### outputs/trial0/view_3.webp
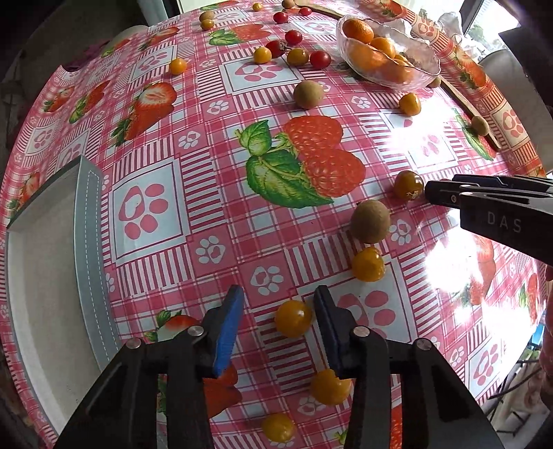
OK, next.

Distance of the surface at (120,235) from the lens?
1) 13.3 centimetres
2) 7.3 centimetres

1

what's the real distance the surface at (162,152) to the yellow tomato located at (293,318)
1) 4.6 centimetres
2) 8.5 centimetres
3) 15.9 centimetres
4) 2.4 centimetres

3

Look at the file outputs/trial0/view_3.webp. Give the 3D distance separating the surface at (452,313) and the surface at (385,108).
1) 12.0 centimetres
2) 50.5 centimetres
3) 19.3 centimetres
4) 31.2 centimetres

3

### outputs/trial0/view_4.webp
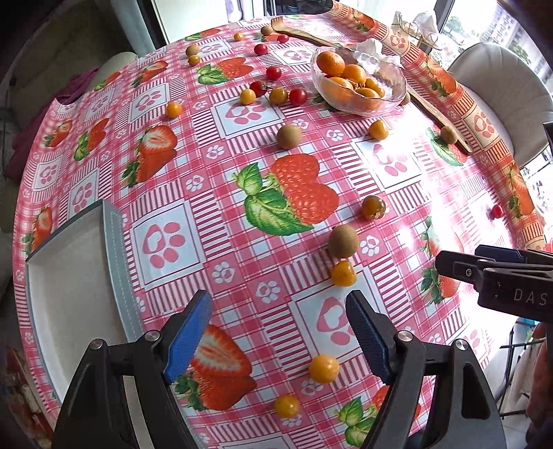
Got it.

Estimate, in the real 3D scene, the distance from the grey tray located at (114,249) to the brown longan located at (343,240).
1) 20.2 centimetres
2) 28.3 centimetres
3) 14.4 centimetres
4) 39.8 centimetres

1

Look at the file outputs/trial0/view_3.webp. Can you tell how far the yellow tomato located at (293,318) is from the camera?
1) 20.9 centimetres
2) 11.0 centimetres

2

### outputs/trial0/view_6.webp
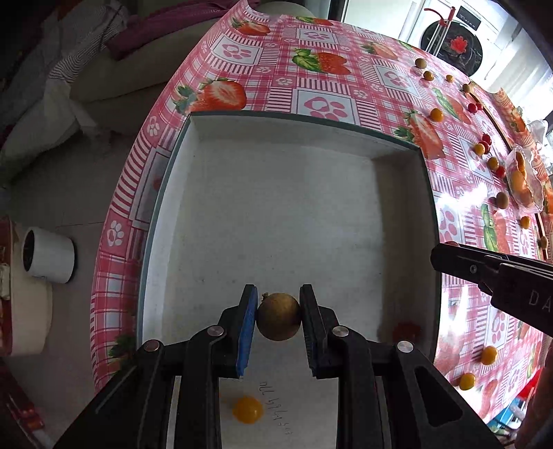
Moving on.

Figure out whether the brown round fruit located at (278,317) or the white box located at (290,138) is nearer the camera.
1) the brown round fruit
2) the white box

1

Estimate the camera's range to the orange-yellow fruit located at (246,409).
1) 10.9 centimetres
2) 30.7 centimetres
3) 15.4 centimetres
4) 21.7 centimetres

1

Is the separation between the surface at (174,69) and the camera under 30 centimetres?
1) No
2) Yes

1

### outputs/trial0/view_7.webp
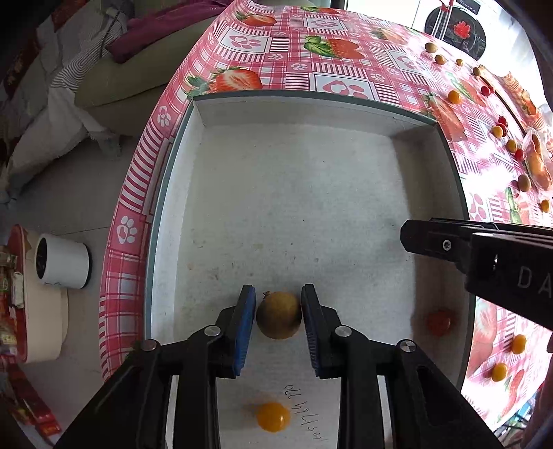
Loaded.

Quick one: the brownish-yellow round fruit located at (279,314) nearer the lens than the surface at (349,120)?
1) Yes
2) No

1

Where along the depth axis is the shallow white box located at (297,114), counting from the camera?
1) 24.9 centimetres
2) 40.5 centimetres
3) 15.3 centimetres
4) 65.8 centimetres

3

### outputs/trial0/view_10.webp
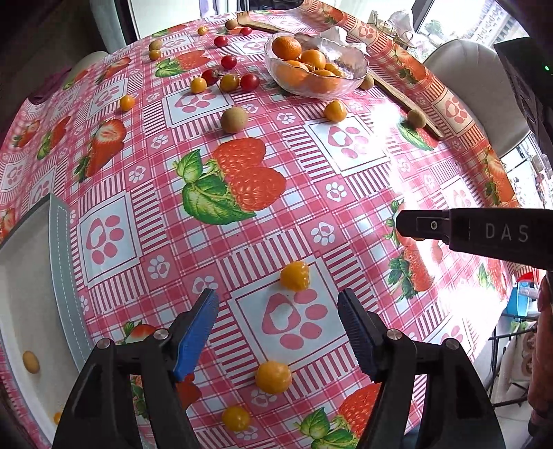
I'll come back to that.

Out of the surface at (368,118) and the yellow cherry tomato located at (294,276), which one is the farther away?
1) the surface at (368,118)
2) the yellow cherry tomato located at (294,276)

1

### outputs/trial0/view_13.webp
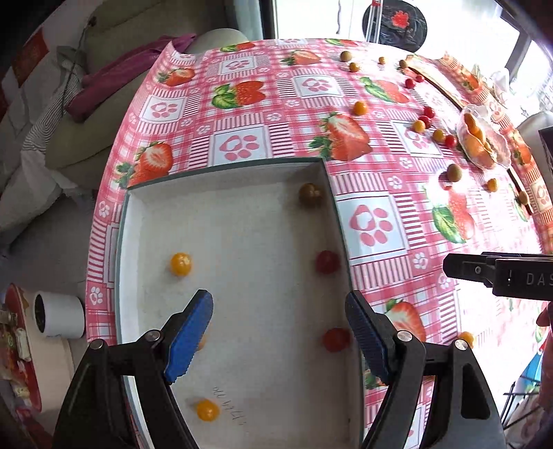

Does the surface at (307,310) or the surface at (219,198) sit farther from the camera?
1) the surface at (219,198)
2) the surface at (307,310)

1

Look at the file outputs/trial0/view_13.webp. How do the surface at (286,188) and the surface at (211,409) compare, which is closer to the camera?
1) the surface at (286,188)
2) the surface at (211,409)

2

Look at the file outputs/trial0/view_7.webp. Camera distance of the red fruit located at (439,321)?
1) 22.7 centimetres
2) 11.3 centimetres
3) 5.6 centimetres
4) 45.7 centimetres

2

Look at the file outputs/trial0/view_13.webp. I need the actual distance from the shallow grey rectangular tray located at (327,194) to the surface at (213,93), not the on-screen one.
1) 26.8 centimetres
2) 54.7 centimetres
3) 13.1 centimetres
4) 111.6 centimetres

1

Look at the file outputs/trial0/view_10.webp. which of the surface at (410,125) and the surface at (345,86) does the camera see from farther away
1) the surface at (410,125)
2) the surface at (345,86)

1

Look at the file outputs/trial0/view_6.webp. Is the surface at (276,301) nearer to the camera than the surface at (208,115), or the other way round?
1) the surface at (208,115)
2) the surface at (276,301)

2

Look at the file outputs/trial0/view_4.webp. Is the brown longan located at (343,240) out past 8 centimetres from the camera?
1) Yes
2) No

1

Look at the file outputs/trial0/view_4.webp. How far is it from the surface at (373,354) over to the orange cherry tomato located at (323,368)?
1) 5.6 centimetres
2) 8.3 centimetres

2

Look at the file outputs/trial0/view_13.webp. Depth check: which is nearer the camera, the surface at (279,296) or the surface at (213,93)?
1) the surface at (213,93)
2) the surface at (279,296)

2

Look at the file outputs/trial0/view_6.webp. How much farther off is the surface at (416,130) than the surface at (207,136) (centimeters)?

2.9 centimetres.

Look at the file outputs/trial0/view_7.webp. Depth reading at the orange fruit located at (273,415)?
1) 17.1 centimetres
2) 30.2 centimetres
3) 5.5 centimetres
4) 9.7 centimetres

4

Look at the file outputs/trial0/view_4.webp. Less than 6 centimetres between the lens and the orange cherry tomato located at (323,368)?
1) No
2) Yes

1

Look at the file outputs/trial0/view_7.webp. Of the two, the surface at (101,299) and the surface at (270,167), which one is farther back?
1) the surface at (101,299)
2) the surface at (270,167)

2

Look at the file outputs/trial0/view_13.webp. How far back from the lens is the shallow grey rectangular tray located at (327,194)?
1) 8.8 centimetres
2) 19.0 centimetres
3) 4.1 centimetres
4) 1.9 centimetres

2

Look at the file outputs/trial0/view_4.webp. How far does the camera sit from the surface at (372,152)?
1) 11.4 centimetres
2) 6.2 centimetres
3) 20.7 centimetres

3

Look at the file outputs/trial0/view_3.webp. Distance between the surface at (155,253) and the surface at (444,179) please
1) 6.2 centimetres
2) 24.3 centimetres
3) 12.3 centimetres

2

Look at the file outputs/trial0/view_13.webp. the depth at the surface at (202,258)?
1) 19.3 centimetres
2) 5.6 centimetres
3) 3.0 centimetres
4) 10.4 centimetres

1

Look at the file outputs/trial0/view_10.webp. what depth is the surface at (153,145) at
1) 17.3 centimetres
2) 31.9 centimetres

1

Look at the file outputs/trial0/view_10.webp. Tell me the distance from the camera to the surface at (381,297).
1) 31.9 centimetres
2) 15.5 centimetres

2

